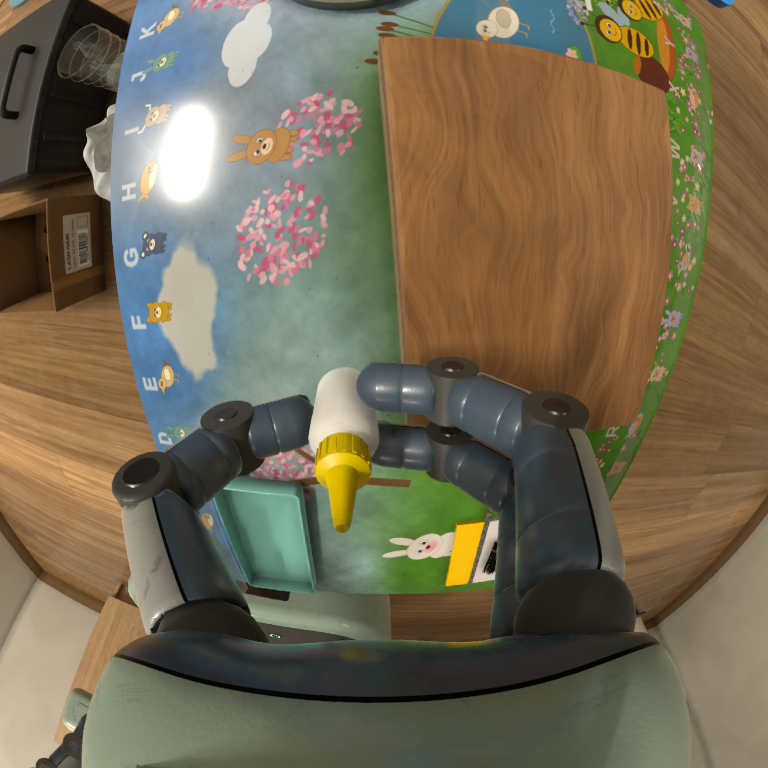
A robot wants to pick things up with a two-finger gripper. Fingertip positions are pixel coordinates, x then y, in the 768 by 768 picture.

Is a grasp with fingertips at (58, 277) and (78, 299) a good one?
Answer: Yes

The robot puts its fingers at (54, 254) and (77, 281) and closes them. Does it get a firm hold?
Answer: Yes

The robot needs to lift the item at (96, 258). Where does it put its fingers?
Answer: [[34, 318], [39, 292]]

